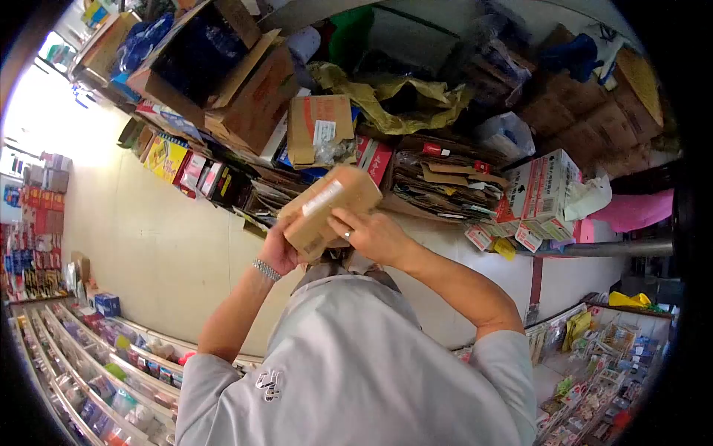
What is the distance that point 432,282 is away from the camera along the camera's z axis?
1.183ft

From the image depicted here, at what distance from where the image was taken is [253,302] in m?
0.405

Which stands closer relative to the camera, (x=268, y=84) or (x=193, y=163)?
(x=268, y=84)

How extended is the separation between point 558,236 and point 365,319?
90.3 cm

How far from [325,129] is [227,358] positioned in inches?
28.38

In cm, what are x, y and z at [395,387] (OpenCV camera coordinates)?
(5.8, 17.7, 19.6)

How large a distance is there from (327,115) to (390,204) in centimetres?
51.5

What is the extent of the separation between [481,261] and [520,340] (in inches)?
57.23

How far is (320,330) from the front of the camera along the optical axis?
315 mm

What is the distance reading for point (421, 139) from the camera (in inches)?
35.19

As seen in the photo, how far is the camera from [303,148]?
719 millimetres

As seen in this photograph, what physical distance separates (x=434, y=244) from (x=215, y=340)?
135.4 centimetres

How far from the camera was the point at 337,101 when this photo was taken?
0.750 m

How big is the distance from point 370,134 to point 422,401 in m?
1.067

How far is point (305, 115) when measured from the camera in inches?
28.53

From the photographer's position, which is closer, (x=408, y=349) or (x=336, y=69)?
(x=408, y=349)

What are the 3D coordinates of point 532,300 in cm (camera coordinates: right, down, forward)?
(165.7, 66.5, 138.7)

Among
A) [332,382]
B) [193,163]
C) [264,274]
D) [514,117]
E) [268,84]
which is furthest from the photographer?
[193,163]

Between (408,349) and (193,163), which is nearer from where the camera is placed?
(408,349)

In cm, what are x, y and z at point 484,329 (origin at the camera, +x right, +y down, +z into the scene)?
(24.5, 18.2, 30.5)

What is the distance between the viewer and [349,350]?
0.878 ft

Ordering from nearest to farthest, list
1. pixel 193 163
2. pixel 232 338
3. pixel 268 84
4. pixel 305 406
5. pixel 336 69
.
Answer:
pixel 305 406
pixel 232 338
pixel 268 84
pixel 336 69
pixel 193 163

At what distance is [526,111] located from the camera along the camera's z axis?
0.844 m
